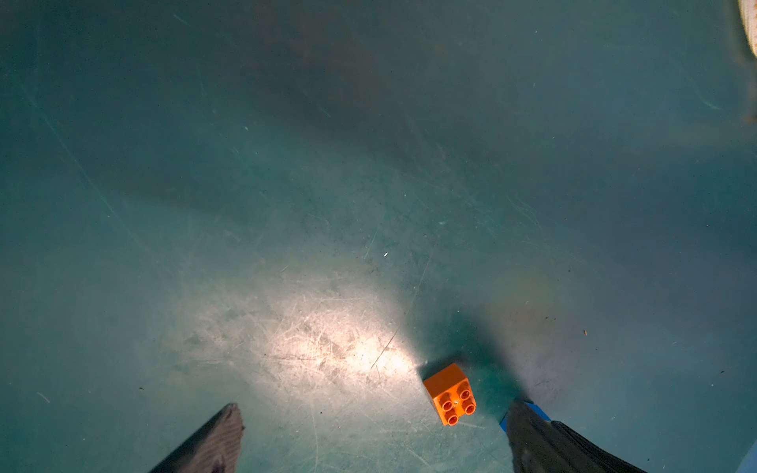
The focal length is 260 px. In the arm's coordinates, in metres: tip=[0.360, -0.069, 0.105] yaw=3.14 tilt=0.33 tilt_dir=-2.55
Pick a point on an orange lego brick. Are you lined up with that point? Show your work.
Orange lego brick: pixel (448, 386)
Spot straight below the gripper: (338, 289)
Offset right in the image ≈ 0.080 m
Offset up in the image ≈ -0.080 m
Image right, in the arm's axes = (cos(yaw), sin(yaw)) = (cos(3.14), sin(3.14)) = (-1.000, 0.002)
Image up, in the arm's axes = (-sin(yaw), cos(yaw)) = (-0.002, -1.000)
Move = offset right × image right + offset up × image up = 0.080 × (-1.000, 0.002) + (-0.080) × (-0.002, -1.000) = (-0.080, 0.080) m
Target = tip + move = (0.360, -0.069) + (-0.080, 0.080) = (0.280, 0.011) m
Distance to move = √((-0.080)² + 0.080²) = 0.113 m
Lined up (within 0.02 m)? 0.113 ≥ 0.02, so no
